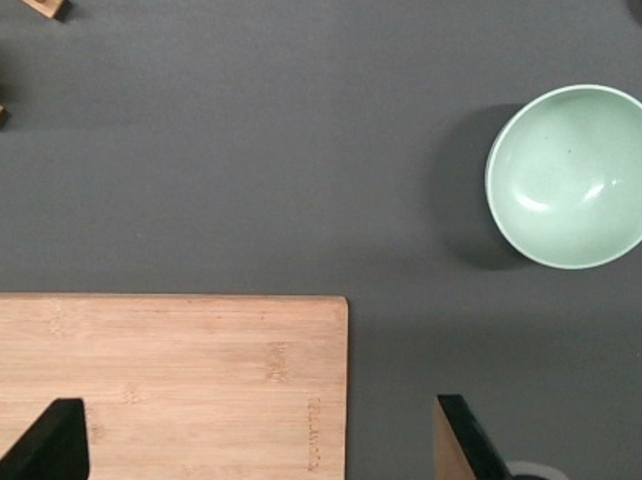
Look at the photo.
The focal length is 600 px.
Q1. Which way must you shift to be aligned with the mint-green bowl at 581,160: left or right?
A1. Easy: right.

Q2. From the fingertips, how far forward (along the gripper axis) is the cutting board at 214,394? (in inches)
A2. About 12.8 in, forward only.

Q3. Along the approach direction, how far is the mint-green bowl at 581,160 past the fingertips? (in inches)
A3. 12.3 in forward.

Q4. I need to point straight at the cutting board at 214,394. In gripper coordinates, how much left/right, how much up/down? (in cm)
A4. You'd move 6.2 cm to the left and 12.1 cm down.

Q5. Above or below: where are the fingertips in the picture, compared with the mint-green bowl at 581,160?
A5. The fingertips appear below the mint-green bowl at 581,160 in the picture.

